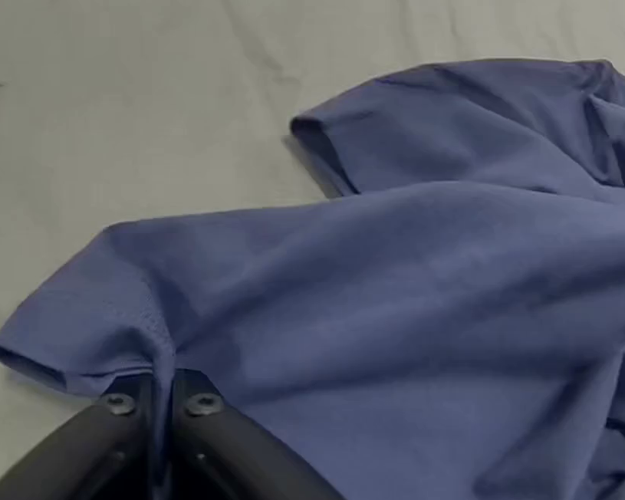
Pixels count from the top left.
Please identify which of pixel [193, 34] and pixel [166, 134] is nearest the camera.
Pixel [166, 134].

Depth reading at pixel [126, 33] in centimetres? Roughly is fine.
17 centimetres.

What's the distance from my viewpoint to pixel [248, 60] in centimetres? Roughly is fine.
17 centimetres.

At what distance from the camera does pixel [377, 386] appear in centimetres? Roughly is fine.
16 centimetres.

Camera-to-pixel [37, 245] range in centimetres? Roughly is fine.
12 centimetres.

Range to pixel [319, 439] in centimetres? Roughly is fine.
15 centimetres.

